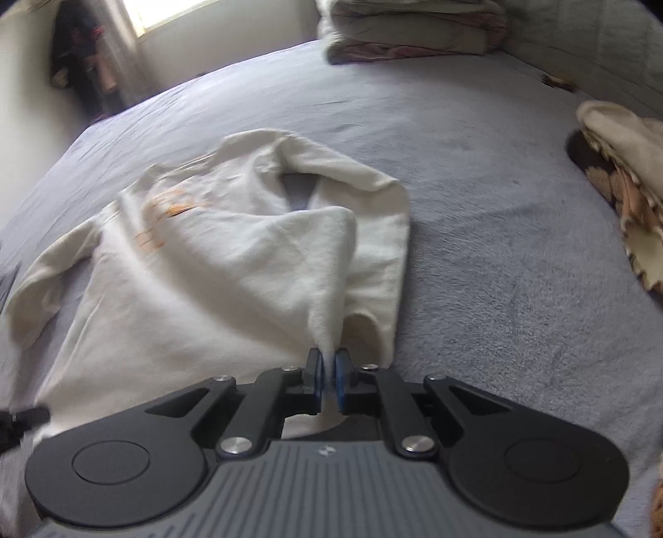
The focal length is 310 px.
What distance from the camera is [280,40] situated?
72.92 inches

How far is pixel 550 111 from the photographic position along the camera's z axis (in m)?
0.356

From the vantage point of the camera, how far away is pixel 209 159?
1.368 ft

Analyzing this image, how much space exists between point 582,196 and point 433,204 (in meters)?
0.176

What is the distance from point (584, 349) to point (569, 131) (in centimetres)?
36.2

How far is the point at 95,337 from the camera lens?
0.711 feet

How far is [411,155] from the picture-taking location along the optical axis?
33.1 cm

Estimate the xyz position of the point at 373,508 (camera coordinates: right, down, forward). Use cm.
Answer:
(0.8, 3.8, 4.1)

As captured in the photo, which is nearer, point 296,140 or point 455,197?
point 455,197

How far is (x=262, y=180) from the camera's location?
12.68 inches

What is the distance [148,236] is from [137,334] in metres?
0.139

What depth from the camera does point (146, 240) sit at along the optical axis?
0.297m

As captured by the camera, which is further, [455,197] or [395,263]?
[455,197]

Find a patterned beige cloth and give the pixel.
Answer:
(625, 174)

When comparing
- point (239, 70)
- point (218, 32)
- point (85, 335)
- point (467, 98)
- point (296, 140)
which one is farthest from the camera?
point (218, 32)

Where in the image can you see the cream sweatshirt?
[215,265]

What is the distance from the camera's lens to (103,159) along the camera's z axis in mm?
712

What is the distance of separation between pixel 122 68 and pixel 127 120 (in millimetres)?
1313

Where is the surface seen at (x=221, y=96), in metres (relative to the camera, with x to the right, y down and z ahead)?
(-0.304, -0.535, 0.739)
